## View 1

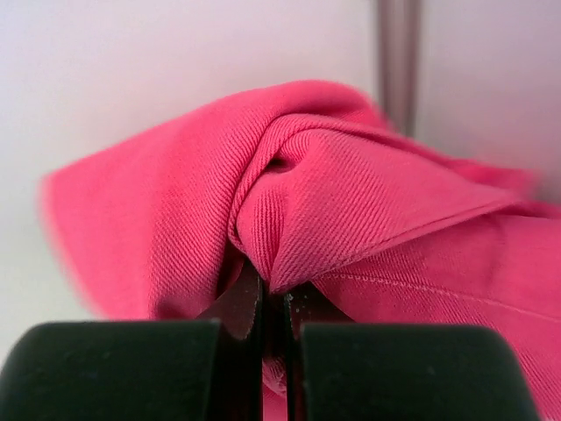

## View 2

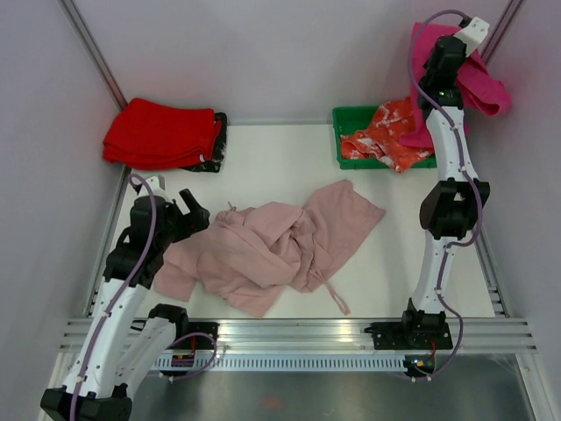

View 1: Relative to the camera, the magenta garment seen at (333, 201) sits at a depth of 106mm.
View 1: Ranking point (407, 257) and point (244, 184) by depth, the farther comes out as point (407, 257).
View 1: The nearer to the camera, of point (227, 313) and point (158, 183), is point (227, 313).
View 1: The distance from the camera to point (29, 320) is 294mm.
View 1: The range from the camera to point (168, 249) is 110mm.
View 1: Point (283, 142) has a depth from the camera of 120mm.
